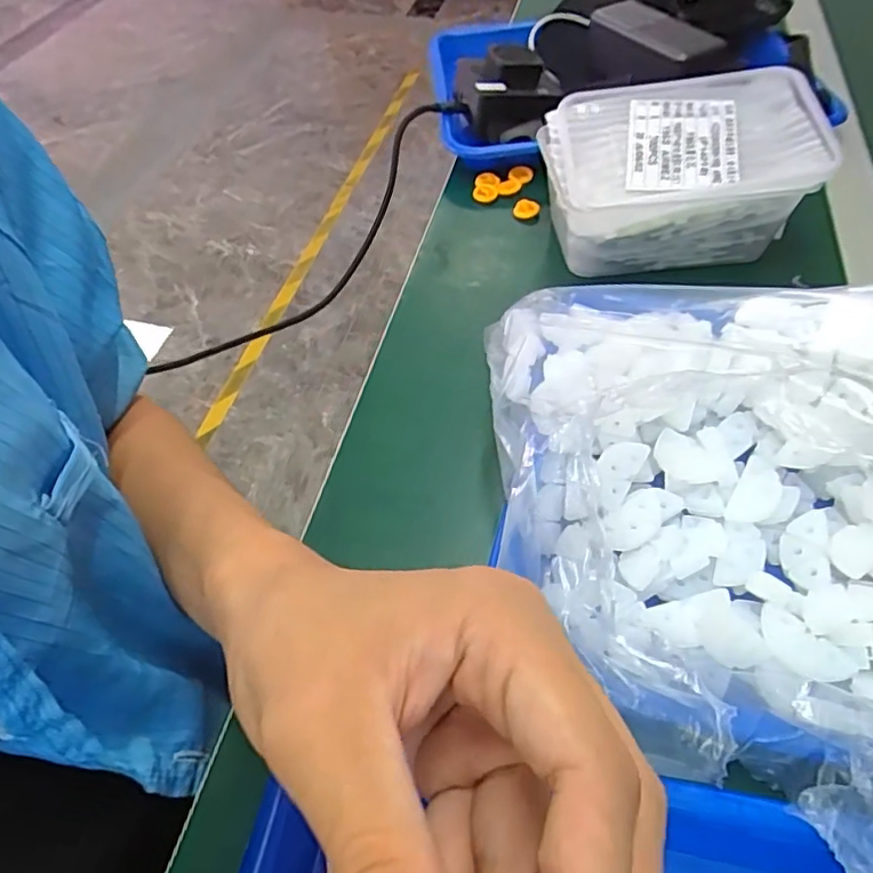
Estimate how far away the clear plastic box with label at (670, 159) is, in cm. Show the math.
Endpoints: (548, 192), (840, 154)
Physical size ≈ 20.7 cm
Apparent size = √((840 − 548)² + (192 − 154)²) = 294 px
Focal length ≈ 650 px
Depth = focal length × physical size ÷ apparent size = 650 × 20.7 ÷ 294 = 45.8 cm
